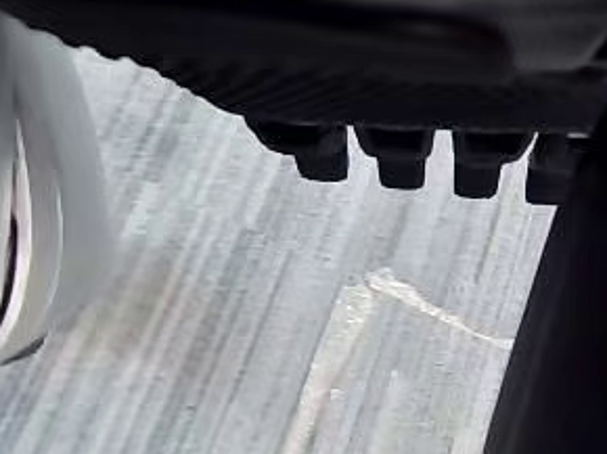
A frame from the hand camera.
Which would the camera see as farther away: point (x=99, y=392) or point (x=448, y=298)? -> Point (x=448, y=298)
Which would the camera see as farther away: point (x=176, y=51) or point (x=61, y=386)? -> Point (x=61, y=386)
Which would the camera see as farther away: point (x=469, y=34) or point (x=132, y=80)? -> Point (x=132, y=80)
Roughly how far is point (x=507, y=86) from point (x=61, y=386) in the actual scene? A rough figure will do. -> 57 centimeters
